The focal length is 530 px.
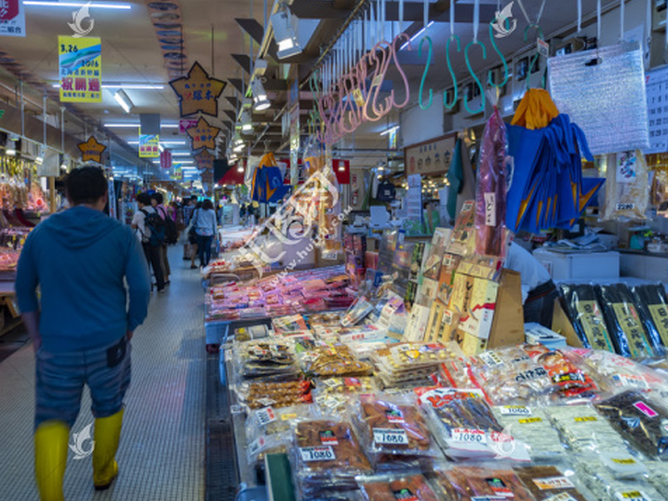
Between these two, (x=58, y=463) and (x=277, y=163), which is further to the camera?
(x=277, y=163)

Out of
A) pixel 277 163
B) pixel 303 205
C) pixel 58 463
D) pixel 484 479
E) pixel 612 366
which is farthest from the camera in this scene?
pixel 277 163

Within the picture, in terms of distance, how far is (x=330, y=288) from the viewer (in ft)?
15.4

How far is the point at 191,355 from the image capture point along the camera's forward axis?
5.96 metres

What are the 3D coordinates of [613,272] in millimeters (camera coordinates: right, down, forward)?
(2006, 150, 4021)

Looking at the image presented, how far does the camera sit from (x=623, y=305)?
2653mm

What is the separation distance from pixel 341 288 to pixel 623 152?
232cm

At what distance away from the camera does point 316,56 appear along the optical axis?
6.09 m

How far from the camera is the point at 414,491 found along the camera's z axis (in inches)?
59.6

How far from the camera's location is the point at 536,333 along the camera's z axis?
2645mm

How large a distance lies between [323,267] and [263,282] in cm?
72

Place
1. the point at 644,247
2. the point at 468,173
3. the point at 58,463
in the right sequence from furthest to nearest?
the point at 644,247 → the point at 468,173 → the point at 58,463

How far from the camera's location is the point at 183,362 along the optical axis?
572 cm

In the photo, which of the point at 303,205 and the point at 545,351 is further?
the point at 303,205

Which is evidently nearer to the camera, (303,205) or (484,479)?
(484,479)

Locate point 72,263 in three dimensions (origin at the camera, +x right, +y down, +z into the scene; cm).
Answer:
(-142, 6, 275)

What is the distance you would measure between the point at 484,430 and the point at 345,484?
20.1 inches

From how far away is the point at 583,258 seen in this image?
382 cm

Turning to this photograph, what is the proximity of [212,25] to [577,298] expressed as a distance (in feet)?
23.3

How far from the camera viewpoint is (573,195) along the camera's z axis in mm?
2692

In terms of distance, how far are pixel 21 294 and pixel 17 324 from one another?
5215 mm

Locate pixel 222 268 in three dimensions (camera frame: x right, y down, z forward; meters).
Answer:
(-1.37, 0.21, 6.31)

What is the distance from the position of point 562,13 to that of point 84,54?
6652mm
